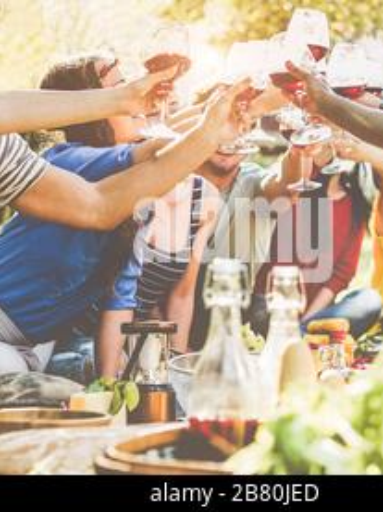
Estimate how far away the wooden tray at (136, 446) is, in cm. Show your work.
Edges: (93, 463), (223, 463)
True size ≈ 17.8 cm
Size in the image = 223 - 93 = 130 px
Focal length ≈ 1380 px
Distance from the camera = focal length * true size / size in the image = 1380 * 17.8 / 130 = 189.0 cm
